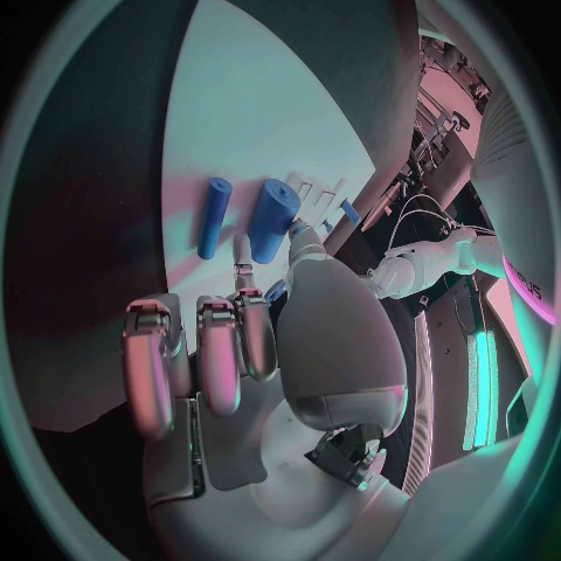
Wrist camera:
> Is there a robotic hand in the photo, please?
Yes, there is a robotic hand.
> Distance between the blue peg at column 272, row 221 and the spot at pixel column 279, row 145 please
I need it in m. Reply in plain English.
0.048 meters
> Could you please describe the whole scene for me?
A grey robotic hand reaches towards blue cylinders on a pale, flat surface. To the right are a white robotic arm and part of a white body with a glowing pink strip, and there are bright teal lights nearby. The view is curved and framed by a dark, rounded edge, with cluttered equipment in the background.
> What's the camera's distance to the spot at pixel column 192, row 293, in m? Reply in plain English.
It's 0.155 meters away.
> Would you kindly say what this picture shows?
It shows a robotic hand with its fingers near blue cylinders on a pale surface, seen through a wide, curved lens.
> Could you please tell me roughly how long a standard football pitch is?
About 105 metres.
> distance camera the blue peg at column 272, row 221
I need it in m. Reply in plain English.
Roughly 0.124 meters.
